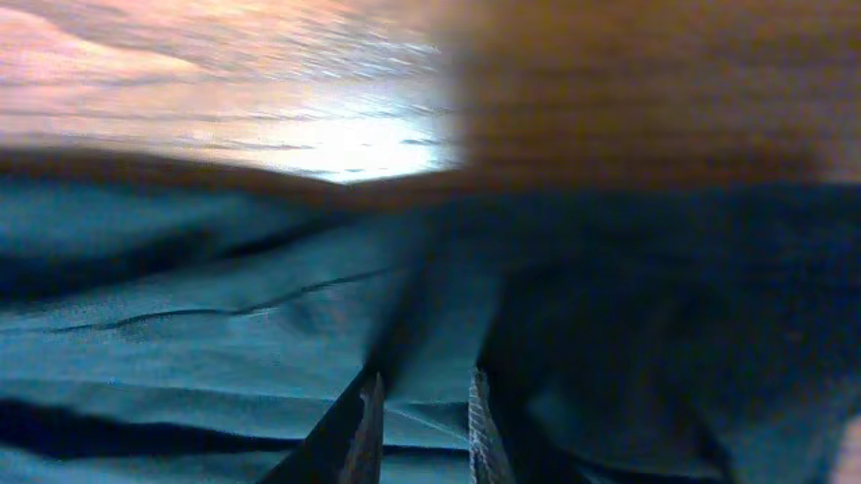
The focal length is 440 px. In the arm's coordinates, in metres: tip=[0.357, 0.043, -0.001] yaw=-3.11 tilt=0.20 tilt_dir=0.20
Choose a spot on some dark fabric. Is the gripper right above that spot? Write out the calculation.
Dark fabric: pixel (650, 311)
Going straight down, the gripper lands at: (432, 375)
Gap right in the image: about 0.044 m
Gap up in the image: about 0.023 m
Image right, in the arm's axes = (cos(yaw), sin(yaw)) = (cos(-3.11), sin(-3.11)) = (-1.000, -0.032)
Image up, in the arm's axes = (-sin(yaw), cos(yaw)) = (0.032, -1.000)
Move = gap right * image right + gap up * image up = 0.044 * (-1.000, -0.032) + 0.023 * (0.032, -1.000) = (-0.043, -0.024) m
Target = tip + move = (0.357, 0.043) + (-0.043, -0.024) = (0.314, 0.019) m
Distance to move = sqrt((-0.043)^2 + (-0.024)^2) = 0.049 m
Lined up (within 0.02 m)? 0.049 >= 0.02, so no
